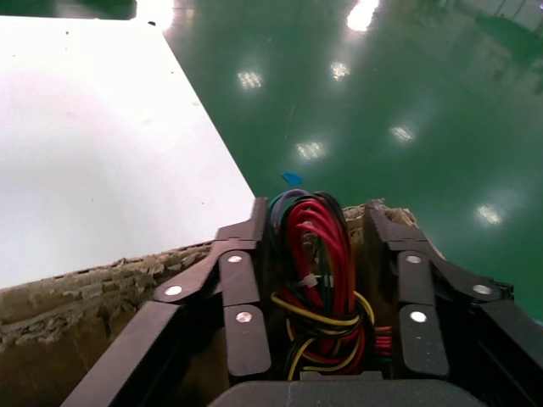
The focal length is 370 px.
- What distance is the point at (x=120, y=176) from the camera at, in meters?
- 0.530 m
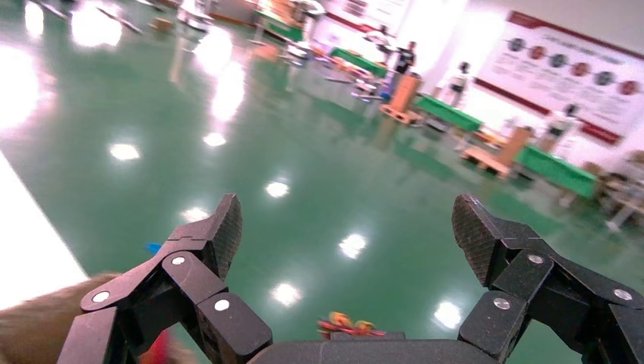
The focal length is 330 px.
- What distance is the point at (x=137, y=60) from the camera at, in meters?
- 3.460 m
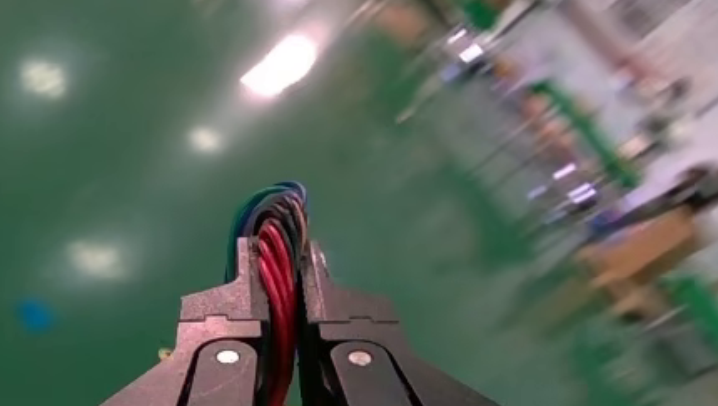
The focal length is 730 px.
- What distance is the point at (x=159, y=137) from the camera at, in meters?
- 2.379 m
